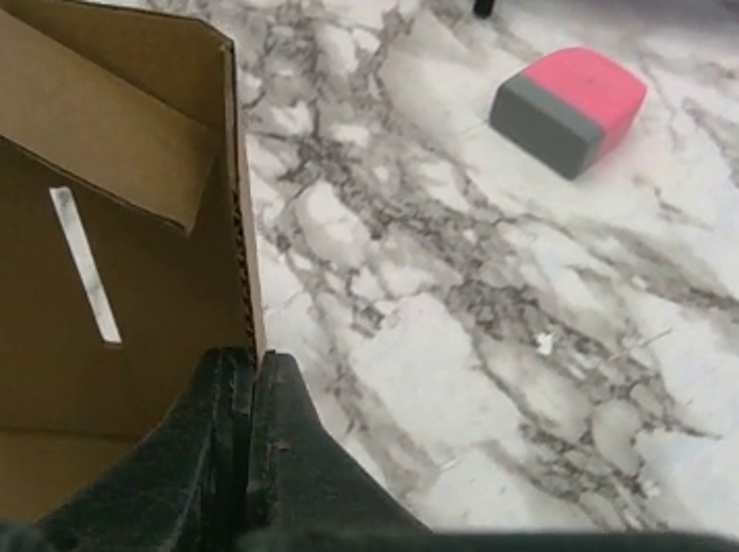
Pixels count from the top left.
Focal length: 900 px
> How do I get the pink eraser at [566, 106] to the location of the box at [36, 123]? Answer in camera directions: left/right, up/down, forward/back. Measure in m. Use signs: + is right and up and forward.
-0.136, -0.039, -0.220
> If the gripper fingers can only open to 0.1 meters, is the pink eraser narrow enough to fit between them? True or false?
True
